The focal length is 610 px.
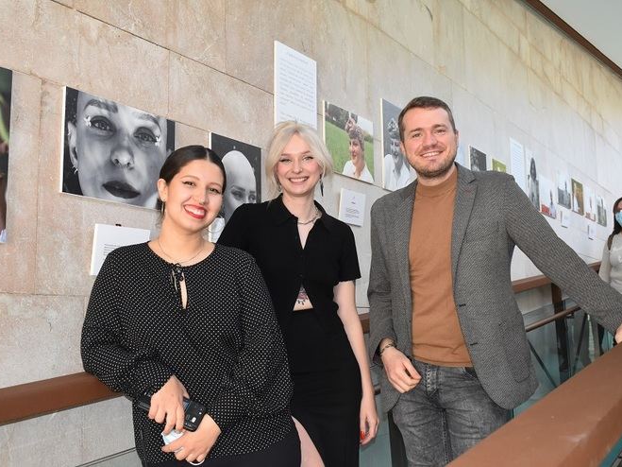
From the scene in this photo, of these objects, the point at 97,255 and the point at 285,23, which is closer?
the point at 97,255

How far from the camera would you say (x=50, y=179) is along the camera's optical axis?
6.80 feet

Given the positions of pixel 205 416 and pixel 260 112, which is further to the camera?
pixel 260 112

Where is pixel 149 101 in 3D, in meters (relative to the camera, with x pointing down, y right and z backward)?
(-0.53, -0.65, -2.44)

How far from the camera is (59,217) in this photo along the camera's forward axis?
6.91ft

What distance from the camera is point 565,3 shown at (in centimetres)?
712

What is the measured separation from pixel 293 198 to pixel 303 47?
159 cm

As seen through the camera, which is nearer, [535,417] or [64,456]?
[535,417]

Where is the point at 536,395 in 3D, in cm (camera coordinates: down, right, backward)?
(109, 152, -408)

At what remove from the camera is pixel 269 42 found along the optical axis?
3.16 meters

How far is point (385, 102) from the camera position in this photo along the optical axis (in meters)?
4.22

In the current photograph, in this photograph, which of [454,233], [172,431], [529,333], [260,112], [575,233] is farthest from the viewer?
[575,233]

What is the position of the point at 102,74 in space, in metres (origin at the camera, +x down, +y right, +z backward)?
(-0.59, -0.77, -2.27)

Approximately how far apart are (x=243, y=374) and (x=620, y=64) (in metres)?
10.1

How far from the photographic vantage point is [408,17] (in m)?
4.65

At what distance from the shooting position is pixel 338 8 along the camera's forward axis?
3.80 m

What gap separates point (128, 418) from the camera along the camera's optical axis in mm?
2287

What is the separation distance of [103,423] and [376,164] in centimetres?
250

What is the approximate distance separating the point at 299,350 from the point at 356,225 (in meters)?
1.92

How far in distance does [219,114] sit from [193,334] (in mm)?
1496

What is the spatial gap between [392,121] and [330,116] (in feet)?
2.57

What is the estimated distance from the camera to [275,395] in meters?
1.59

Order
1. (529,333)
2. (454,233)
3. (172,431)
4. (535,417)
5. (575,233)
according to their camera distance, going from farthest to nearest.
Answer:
1. (575,233)
2. (529,333)
3. (454,233)
4. (172,431)
5. (535,417)
